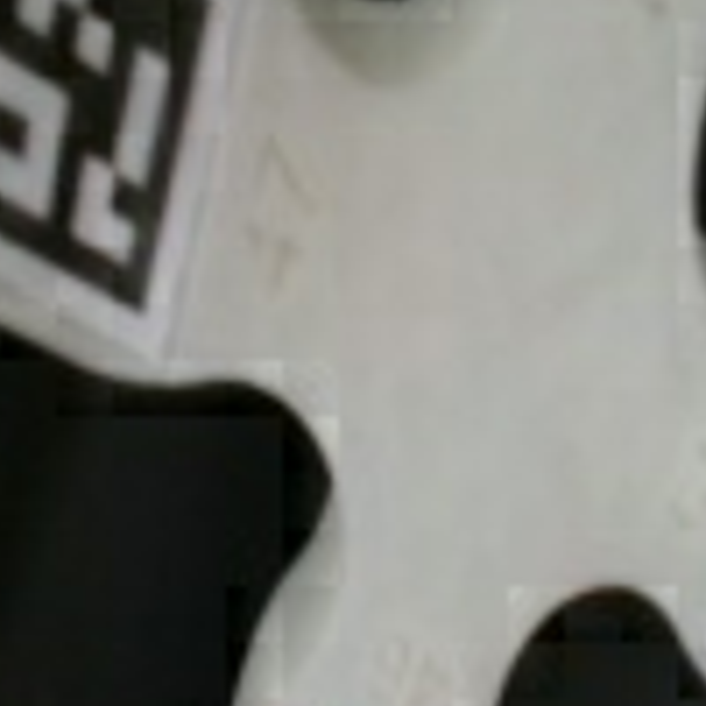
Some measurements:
The estimated distance from the surface at x=292, y=398 to the surface at x=60, y=74 is three centimetres.
The depth at the surface at x=229, y=74 is ten centimetres.
In this image, the depth of the surface at x=624, y=3 is roughly ten centimetres.
In this image, the depth of the surface at x=321, y=596 is roughly twelve centimetres.
The depth at the surface at x=60, y=74 is ten centimetres.
Measured from the camera, the surface at x=589, y=180 is eleven centimetres away.
Measured from the camera, the surface at x=292, y=398 is eleven centimetres away.
